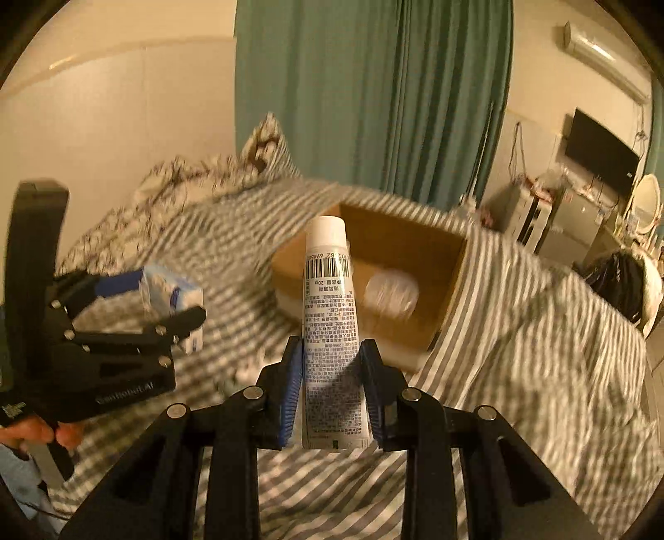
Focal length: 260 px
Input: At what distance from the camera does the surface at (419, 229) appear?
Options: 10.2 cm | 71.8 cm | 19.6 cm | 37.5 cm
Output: 37.5 cm
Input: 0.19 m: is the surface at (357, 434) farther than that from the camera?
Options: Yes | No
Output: No
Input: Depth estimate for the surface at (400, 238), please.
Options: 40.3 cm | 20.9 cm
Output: 40.3 cm
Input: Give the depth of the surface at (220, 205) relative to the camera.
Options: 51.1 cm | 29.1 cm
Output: 51.1 cm
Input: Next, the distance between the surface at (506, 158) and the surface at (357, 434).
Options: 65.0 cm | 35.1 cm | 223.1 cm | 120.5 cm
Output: 223.1 cm
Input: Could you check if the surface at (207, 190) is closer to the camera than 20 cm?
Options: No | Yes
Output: No
